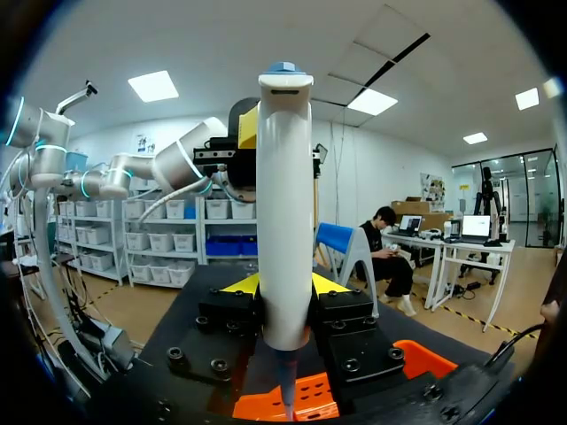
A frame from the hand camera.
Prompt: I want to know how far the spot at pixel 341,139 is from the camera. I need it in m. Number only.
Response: 3.11

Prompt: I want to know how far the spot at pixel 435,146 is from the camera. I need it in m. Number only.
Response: 3.55

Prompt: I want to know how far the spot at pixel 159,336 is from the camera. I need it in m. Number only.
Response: 0.30

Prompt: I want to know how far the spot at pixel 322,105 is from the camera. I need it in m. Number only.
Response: 2.54

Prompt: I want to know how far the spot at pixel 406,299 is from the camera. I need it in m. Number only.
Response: 1.42

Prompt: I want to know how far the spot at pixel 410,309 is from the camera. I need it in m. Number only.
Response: 1.37

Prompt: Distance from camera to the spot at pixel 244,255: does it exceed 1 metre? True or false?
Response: true

